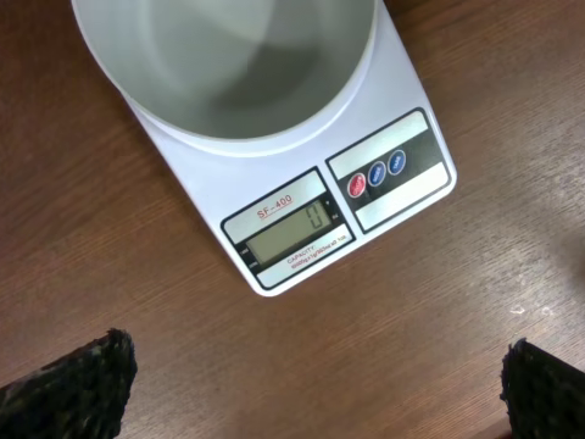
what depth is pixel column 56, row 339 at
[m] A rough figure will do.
0.27m
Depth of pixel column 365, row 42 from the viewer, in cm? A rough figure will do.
17cm
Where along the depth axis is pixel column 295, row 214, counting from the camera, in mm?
245mm
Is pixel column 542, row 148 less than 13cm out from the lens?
Nope
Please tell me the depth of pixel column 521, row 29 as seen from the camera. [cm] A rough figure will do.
25cm
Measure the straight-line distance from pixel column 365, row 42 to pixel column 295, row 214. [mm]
111mm
